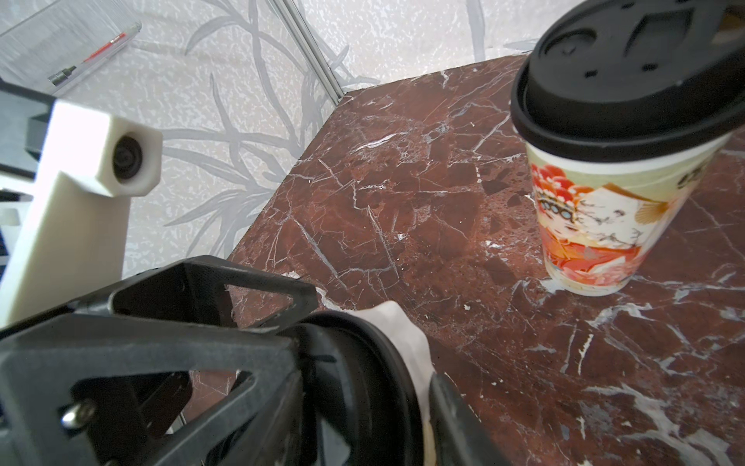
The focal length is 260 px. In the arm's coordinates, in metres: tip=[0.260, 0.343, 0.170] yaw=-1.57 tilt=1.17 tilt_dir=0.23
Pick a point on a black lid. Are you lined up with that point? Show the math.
Black lid: at (363, 364)
Where the gripper would land if it went straight down: (365, 384)
Offset right in the picture: about 0.001 m
Offset up in the picture: about 0.005 m
Picture right, in the arm's axes = (cos(yaw), sin(yaw)) = (cos(-1.57), sin(-1.57)) = (0.001, -1.000)
Picture up, in the arm's axes = (-sin(yaw), cos(yaw)) = (1.000, 0.001)
Move = offset right * picture right + offset up * picture up = 0.001 * (0.001, -1.000) + 0.005 * (1.000, 0.001) = (0.005, -0.001) m
Target = tip + move = (0.260, 0.343) + (0.005, -0.001) = (0.265, 0.342) m
Distance to move = sqrt(0.005^2 + (-0.001)^2) = 0.005 m
Lined up (within 0.02 m)? 0.005 < 0.02, so yes
